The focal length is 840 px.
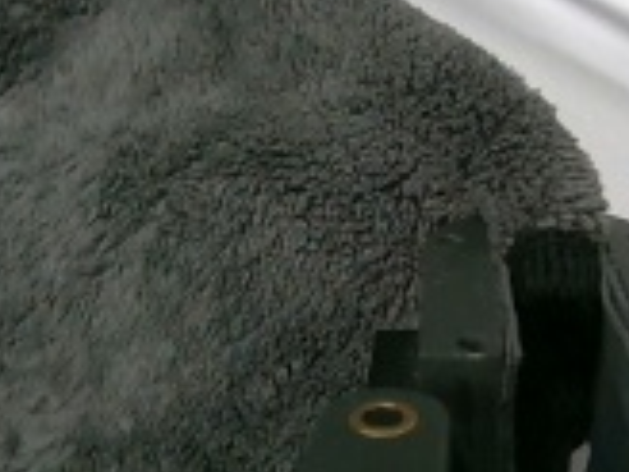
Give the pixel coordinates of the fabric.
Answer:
[36,305]

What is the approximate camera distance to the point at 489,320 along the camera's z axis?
7.8 centimetres

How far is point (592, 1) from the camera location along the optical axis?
0.547ft

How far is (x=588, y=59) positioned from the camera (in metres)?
0.160

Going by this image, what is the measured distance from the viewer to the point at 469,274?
8.7 centimetres

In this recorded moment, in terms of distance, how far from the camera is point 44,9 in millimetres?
199

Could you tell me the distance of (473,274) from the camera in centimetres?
8.7
